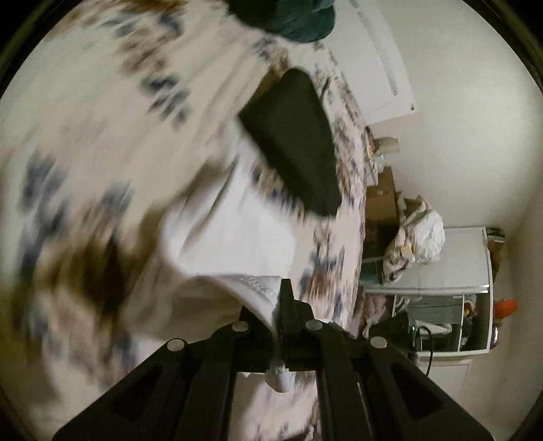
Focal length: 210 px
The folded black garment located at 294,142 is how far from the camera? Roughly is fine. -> 0.34 metres.
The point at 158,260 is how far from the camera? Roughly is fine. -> 0.18 metres.
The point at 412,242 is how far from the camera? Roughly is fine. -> 1.59 metres.
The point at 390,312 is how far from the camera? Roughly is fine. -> 2.37 metres.
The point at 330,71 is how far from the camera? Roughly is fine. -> 0.80 metres.
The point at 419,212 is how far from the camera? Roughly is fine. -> 1.62 metres.
